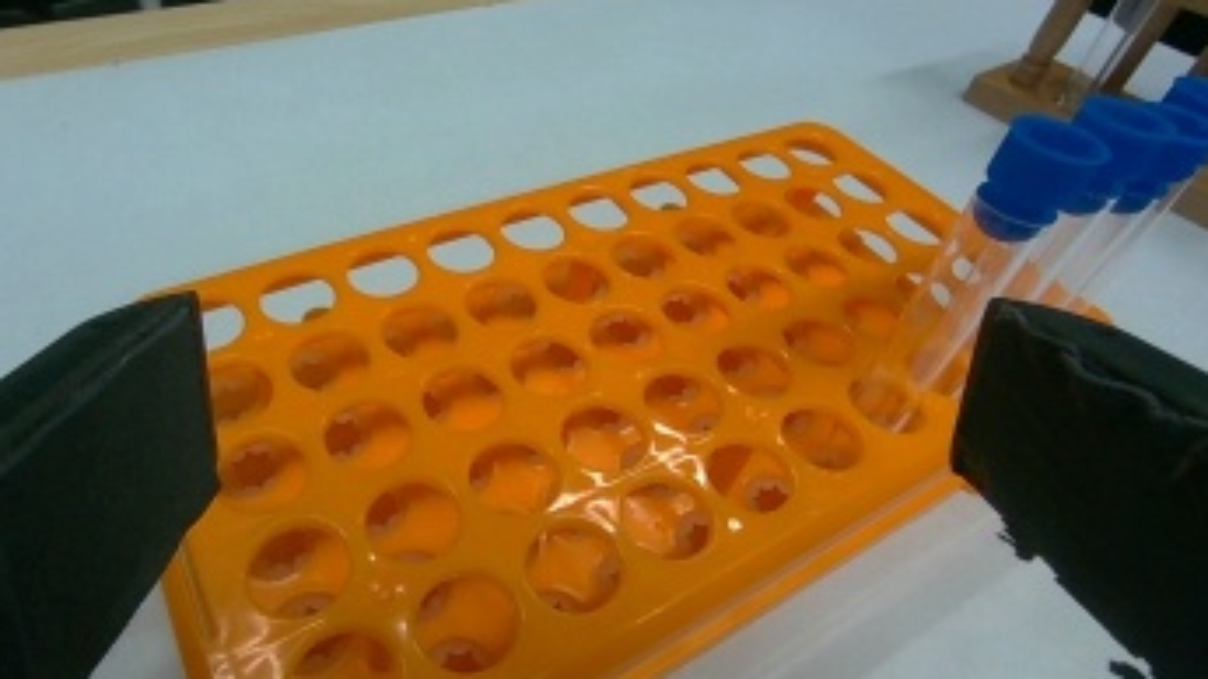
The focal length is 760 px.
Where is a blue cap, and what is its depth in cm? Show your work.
Position in the image: (1048, 155)
Edge pixels: (999, 151), (1062, 202)
Span in pixels = sqrt((1062 - 999)**2 + (202 - 151)**2) = 81 px
Actual span ~ 1.4 cm
Distance from the camera = focal length * actual span / span in pixels = 760 * 1.4 / 81 = 13.1 cm
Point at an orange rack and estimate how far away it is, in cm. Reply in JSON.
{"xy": [558, 460], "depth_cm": 16.1}
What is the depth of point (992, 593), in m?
0.201
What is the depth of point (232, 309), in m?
0.200
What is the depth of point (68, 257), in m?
0.258
